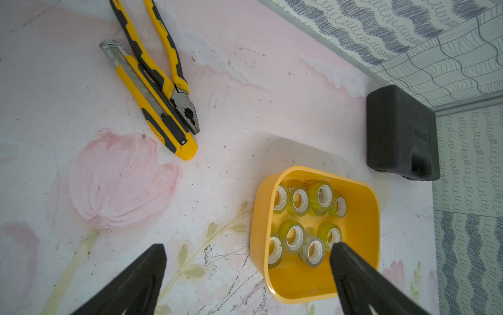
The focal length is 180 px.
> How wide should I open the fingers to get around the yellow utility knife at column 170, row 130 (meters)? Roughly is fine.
~0.03 meters
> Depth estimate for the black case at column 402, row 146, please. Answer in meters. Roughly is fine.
~0.39 meters
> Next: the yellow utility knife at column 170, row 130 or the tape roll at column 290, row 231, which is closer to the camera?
The yellow utility knife
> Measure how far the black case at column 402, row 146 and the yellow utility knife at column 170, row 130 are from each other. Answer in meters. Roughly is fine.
~0.47 meters
